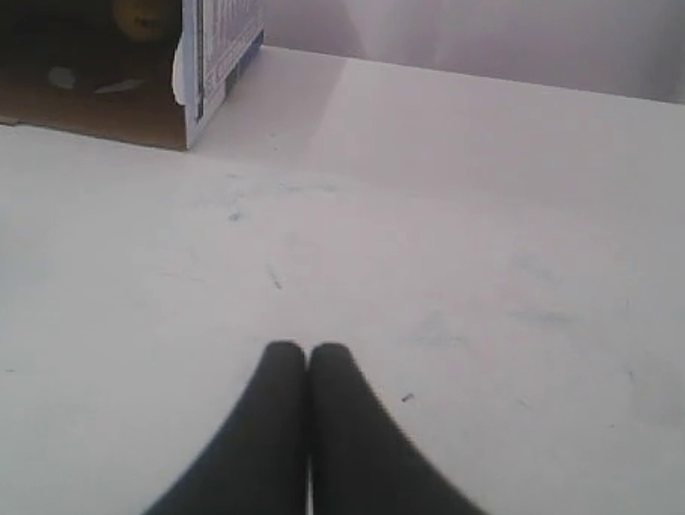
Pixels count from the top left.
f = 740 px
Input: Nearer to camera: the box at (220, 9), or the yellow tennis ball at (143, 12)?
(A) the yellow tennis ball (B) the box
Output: (B)
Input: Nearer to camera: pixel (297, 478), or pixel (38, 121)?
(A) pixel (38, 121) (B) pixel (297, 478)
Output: (B)
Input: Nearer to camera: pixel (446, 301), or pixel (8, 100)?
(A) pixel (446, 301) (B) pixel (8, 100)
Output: (A)
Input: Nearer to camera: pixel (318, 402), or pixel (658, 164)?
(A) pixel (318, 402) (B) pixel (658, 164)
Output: (A)
